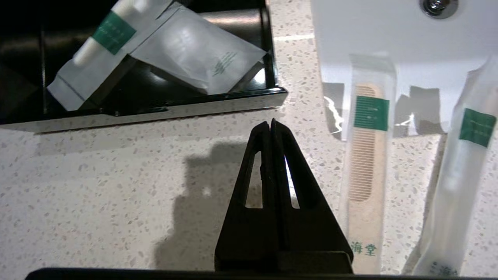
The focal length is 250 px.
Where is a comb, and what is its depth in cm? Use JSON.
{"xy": [367, 175], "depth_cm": 21.2}
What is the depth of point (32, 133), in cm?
22.3
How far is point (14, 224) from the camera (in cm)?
21.5
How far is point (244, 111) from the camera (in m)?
0.223
